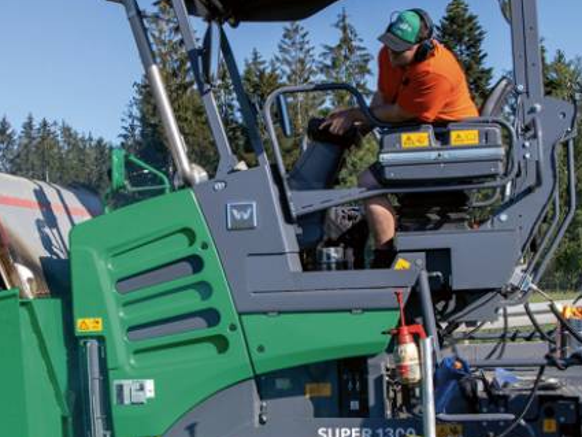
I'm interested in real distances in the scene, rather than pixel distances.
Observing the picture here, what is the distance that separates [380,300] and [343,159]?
0.85 metres

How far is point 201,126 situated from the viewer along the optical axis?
5920mm

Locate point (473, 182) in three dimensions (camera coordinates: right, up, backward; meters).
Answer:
(0.82, 0.16, -4.62)

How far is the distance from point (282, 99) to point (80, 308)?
136 centimetres

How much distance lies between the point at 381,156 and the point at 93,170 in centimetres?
349

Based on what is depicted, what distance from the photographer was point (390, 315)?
4495 millimetres

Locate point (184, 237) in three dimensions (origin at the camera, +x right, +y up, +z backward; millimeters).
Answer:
(-489, -88, -4607)

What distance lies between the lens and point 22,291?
4.82 metres

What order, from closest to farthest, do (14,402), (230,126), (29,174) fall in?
(14,402) → (230,126) → (29,174)

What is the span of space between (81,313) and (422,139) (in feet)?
5.70

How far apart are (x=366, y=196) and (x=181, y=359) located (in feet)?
3.71

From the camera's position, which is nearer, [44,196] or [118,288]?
[118,288]

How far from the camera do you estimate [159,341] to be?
4582mm

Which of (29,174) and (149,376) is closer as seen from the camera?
(149,376)

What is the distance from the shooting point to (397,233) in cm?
470

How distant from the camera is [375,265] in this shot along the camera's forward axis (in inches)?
187

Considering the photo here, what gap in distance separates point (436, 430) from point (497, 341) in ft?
4.23

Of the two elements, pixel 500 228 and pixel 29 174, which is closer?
pixel 500 228

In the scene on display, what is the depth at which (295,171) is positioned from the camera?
498 centimetres

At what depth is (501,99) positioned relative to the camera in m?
4.81

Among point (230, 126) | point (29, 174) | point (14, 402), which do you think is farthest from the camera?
point (29, 174)

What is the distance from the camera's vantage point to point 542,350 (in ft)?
24.2

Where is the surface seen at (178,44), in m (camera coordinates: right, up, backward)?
(-0.55, 0.85, -4.94)
